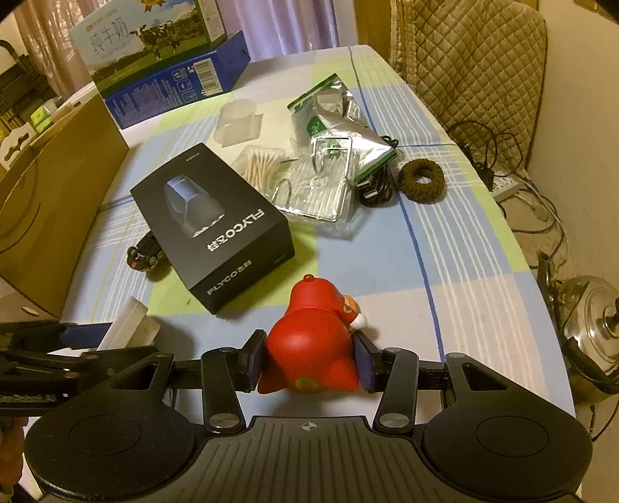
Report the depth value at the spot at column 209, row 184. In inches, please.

Around 8.1 in

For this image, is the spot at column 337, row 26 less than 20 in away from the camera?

No

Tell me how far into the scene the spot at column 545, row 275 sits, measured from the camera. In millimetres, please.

Around 334 mm

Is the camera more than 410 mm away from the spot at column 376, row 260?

No

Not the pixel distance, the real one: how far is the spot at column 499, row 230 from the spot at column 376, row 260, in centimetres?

Around 11.5 cm

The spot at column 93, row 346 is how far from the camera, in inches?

Around 6.6 in

